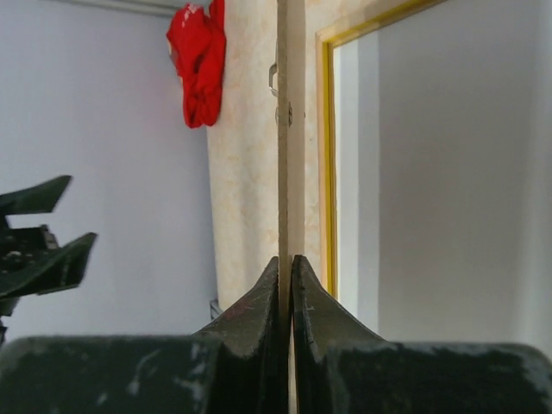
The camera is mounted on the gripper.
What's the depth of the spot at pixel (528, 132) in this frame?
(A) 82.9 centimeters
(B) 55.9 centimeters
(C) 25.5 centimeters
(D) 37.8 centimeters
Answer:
(C)
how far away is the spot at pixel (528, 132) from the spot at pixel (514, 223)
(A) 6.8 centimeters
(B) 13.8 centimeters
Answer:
(A)
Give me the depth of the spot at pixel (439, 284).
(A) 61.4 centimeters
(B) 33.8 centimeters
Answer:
(B)
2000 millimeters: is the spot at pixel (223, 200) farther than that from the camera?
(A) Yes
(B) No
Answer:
(B)
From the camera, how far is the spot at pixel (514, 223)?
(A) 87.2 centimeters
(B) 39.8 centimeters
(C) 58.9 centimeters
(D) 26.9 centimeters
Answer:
(D)
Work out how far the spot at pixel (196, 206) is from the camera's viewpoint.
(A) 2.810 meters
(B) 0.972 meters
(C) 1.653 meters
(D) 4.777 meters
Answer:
(B)
